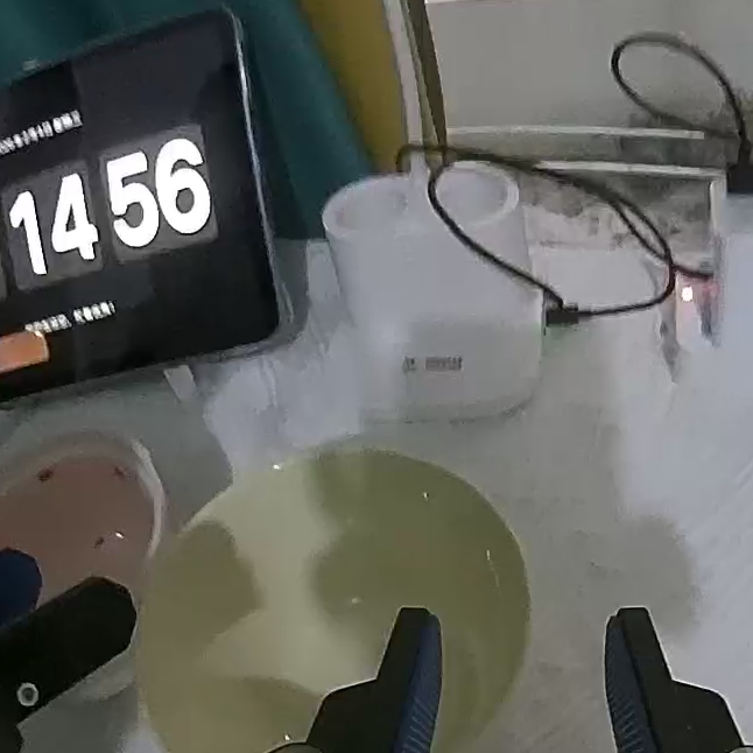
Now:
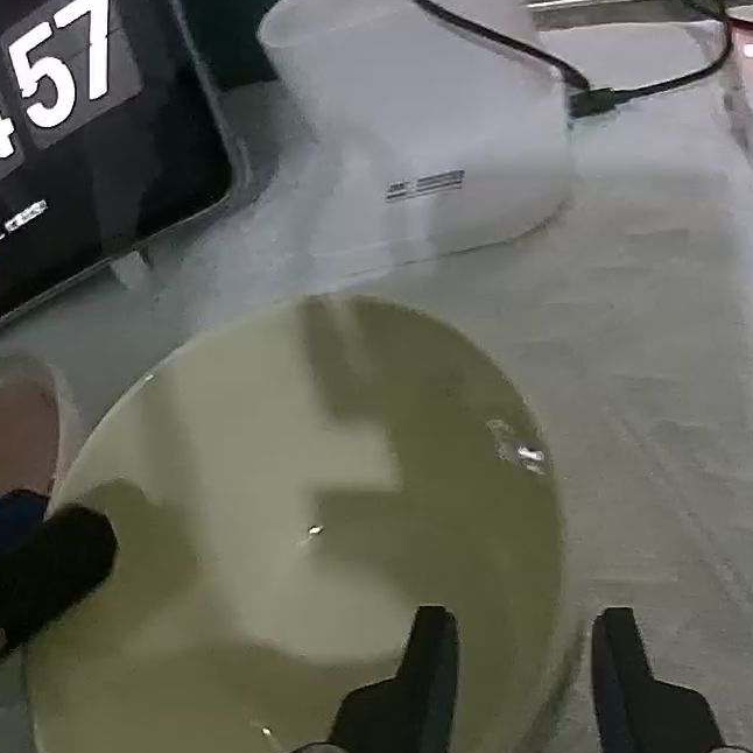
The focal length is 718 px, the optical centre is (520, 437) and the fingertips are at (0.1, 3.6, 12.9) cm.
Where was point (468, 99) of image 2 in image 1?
[472, 305]
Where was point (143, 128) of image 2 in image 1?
[212, 267]
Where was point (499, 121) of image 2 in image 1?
[493, 325]
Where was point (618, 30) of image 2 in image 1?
[592, 257]
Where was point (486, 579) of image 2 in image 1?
[459, 654]
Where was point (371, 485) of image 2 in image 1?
[382, 578]
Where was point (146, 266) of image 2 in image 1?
[193, 379]
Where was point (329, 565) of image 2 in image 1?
[345, 639]
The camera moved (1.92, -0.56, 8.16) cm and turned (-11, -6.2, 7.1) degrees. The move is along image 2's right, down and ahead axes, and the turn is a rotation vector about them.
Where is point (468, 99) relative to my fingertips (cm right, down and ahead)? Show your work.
In image 1: (472, 305)
Lens distortion: too large to triangulate
Depth by eye ≈ 22.3 cm
Right of the camera ≈ -1.8 cm
Down from the camera ≈ -11.4 cm
Offset = (right, down, depth) - fingertips = (-1.8, -11.4, 22.3) - (0.1, 3.6, 12.9) = (-1.9, -15.0, 9.4) cm
If I closed now, would that point be between the fingertips? no
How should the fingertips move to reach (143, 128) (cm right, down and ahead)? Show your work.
In image 1: (212, 267)
Lens distortion: too large to triangulate
Depth by eye ≈ 23.6 cm
Right of the camera ≈ -14.9 cm
Down from the camera ≈ -12.2 cm
Offset = (right, down, depth) - fingertips = (-14.9, -12.2, 23.6) - (0.1, 3.6, 12.9) = (-15.0, -15.8, 10.7) cm
If I closed now, would that point be between the fingertips? no
